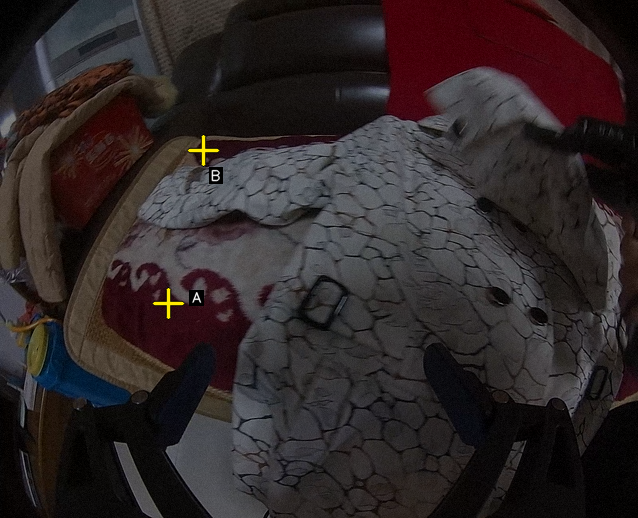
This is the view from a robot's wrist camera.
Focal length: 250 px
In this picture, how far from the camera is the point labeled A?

253 mm

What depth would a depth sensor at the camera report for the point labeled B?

474 mm

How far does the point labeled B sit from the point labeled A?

403 mm

